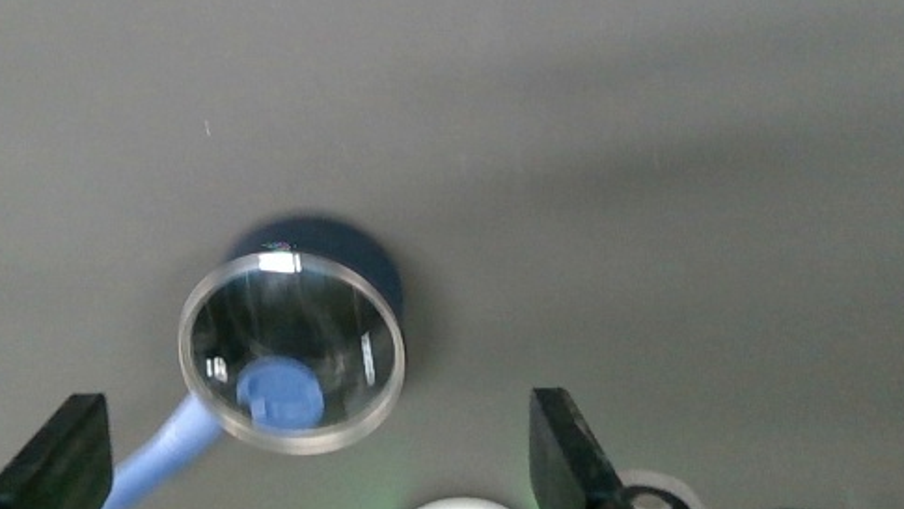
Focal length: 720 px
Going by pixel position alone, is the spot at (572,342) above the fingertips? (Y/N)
Y.
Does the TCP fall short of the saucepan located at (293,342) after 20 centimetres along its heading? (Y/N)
Y
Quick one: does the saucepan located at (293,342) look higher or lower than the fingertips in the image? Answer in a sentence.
The saucepan located at (293,342) is higher in the image.
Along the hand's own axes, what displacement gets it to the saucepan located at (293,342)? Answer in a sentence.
It's 45 millimetres to the left, 102 millimetres down and 364 millimetres forward.
